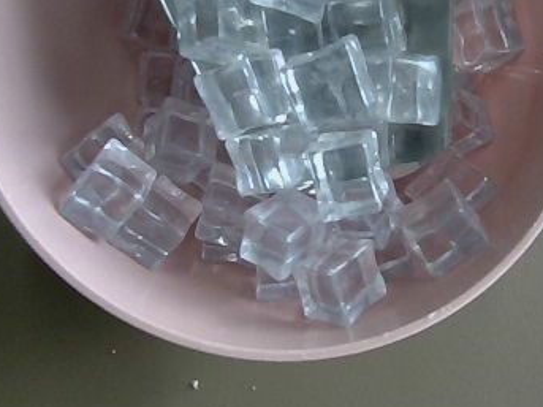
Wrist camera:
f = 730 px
- What distance is point (x=512, y=246) from the camera at? Report lengths in m.
- 0.227 metres
- Distance of point (x=526, y=91) from the lens? Report lengths in m.
- 0.264 metres
- Estimate the camera's range to point (x=263, y=251). Report lengths in m.
- 0.249 metres
